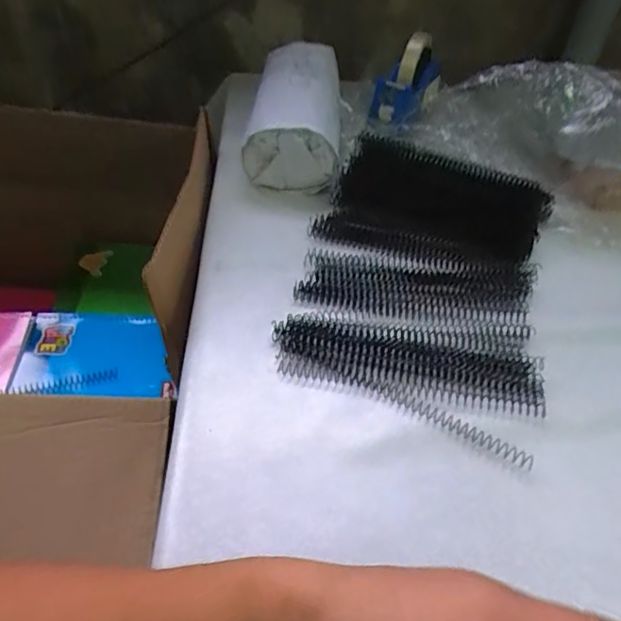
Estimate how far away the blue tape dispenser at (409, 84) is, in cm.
71.7
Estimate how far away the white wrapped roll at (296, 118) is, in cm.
68.7
